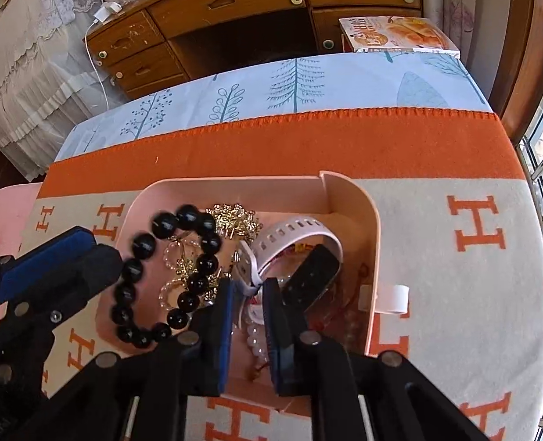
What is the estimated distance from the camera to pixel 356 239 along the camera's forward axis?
0.17m

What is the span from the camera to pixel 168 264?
204 mm

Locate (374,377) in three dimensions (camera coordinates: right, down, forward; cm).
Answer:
(3.1, 4.6, 6.6)

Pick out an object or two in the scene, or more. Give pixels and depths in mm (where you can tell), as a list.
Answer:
- black bead bracelet [167, 278]
- pink tray [373, 221]: 137 mm
- pink-white watch [289, 238]: 122 mm

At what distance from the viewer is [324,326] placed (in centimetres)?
15.3

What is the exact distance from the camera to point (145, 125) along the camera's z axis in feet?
1.03

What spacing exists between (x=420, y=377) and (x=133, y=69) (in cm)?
116.9

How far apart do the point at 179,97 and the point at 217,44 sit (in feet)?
2.67

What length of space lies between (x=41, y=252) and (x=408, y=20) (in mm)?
747

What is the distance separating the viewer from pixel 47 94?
80.8 centimetres

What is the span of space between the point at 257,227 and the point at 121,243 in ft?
0.34

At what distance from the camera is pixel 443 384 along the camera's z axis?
120 millimetres

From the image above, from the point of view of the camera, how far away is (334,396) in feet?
0.18

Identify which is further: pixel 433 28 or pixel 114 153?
pixel 433 28

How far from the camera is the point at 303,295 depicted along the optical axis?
0.15 metres

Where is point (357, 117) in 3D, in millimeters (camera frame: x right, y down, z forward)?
(80, -93, 223)

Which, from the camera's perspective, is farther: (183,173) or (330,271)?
(183,173)

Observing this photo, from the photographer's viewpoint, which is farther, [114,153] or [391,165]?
[114,153]
